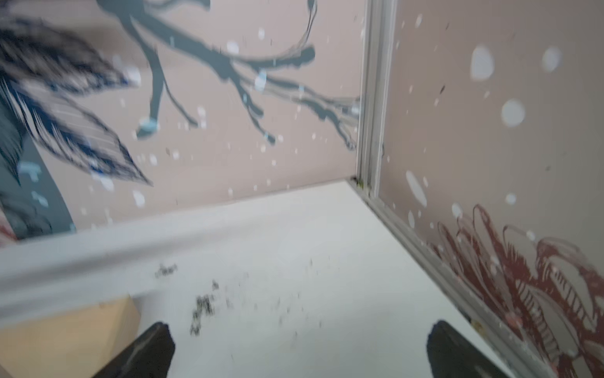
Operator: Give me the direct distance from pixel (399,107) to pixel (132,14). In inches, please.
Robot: It comes to 17.1 inches.
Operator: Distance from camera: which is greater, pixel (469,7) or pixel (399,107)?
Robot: Pixel (399,107) is the farther one.
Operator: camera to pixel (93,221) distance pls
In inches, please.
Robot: Its depth is about 18.8 inches.
